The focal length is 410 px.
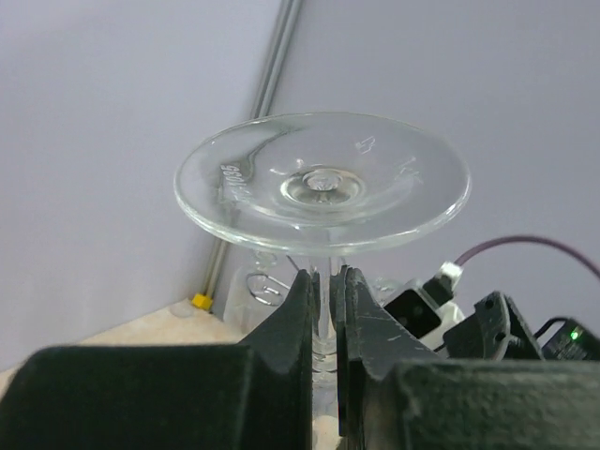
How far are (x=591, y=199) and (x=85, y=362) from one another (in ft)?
2.462

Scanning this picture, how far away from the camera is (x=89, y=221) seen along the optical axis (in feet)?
2.200

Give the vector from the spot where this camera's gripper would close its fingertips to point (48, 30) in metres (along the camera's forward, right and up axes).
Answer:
(0.358, -0.313, 0.253)

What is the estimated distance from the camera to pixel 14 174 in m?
0.549

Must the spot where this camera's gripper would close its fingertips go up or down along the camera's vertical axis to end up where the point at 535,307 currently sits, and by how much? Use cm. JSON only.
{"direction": "down", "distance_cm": 12.4}

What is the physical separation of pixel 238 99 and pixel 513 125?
0.520 meters

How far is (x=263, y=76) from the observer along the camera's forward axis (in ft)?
2.783

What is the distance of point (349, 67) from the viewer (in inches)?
30.54

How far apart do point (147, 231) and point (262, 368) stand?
798mm

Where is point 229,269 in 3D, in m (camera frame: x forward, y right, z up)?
(1.005, -0.170, -0.108)

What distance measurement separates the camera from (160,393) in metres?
0.033

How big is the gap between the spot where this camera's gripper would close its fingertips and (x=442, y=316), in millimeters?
217

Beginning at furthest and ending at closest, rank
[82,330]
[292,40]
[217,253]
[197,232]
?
[217,253], [197,232], [292,40], [82,330]

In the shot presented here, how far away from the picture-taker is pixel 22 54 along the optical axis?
49.7 centimetres

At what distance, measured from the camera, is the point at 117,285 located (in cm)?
78.4

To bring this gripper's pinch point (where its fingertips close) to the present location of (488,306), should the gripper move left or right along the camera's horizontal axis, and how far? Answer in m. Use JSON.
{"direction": "right", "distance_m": 0.120}

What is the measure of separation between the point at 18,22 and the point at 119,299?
1.618 ft

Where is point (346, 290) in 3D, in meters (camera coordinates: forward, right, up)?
(0.119, 0.014, -0.019)

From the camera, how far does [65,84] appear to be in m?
0.550

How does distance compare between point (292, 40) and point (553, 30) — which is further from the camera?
point (292, 40)

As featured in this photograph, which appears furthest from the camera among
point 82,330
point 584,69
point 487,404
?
point 82,330

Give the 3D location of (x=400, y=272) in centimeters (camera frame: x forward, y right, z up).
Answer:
(78.4, 19.9, -9.3)

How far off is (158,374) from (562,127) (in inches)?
29.09

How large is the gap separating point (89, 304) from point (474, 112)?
75.5cm

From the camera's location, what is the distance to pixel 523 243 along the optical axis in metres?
0.666

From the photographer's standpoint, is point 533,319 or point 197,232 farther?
point 197,232
